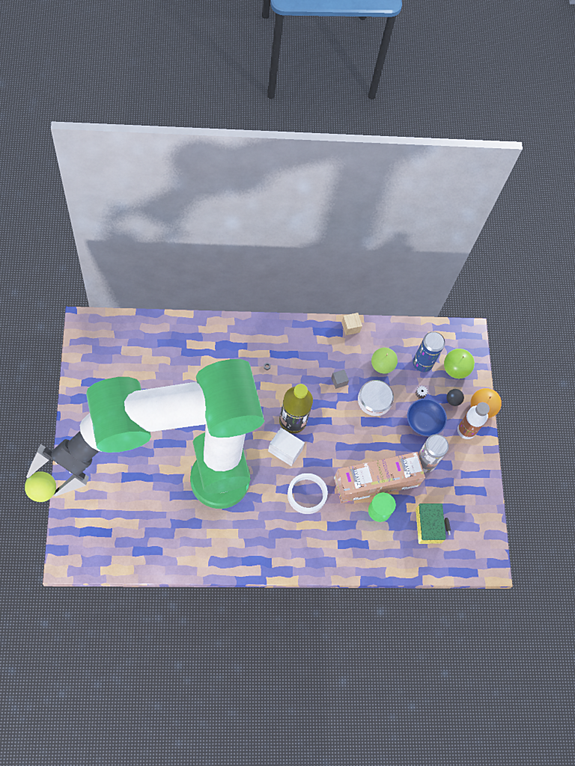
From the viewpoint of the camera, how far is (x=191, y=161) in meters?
2.362

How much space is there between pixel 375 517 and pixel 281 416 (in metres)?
0.325

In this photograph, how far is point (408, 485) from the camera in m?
2.341

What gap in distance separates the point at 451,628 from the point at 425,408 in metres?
0.882

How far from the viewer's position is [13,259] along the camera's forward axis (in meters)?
3.338

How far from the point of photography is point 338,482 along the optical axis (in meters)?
2.318

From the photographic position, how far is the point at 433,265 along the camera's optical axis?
9.335 ft

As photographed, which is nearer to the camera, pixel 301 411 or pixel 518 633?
pixel 301 411

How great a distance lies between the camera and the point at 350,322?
8.145 feet

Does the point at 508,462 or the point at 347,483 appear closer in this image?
the point at 347,483

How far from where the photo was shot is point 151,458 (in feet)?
7.683

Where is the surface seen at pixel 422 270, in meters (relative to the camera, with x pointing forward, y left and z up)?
(2.869, -0.391, 0.326)

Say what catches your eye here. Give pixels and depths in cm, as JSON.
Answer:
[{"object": "sponge", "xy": [430, 524], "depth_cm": 229.7}, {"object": "ball", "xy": [455, 397], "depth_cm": 242.6}]

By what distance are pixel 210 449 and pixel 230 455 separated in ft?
0.145

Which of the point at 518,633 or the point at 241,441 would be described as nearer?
the point at 241,441

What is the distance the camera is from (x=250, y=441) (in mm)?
2379

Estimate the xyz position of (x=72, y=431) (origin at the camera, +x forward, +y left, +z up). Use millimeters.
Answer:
(2350, 510, -116)

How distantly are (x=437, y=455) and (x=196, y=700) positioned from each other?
1.121 metres
